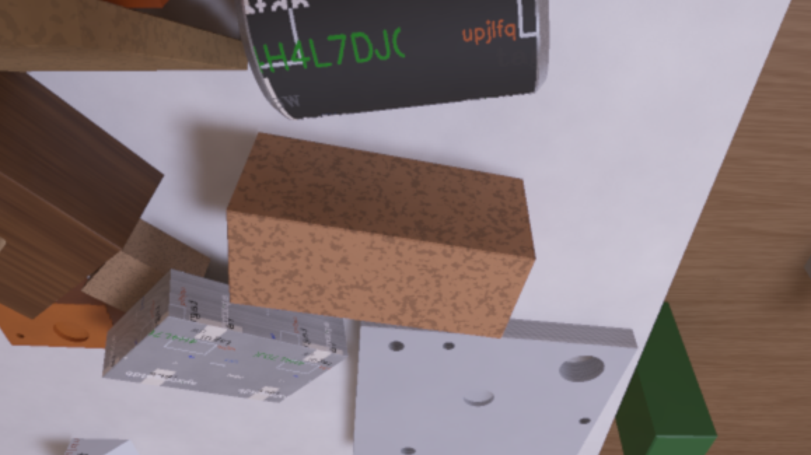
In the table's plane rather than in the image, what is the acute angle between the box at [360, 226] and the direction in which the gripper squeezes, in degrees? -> 13
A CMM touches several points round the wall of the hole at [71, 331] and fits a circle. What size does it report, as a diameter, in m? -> 0.022
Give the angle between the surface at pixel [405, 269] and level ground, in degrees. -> 0
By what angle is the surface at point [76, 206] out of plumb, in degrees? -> 0
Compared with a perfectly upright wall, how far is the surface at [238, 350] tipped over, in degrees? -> 73
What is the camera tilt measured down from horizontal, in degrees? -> 49
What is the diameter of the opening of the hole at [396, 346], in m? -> 0.012
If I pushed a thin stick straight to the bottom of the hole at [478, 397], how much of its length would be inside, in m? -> 0.004
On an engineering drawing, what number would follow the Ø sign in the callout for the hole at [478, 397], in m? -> 0.024
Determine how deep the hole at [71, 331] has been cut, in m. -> 0.003
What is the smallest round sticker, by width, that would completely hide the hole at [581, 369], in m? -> 0.033
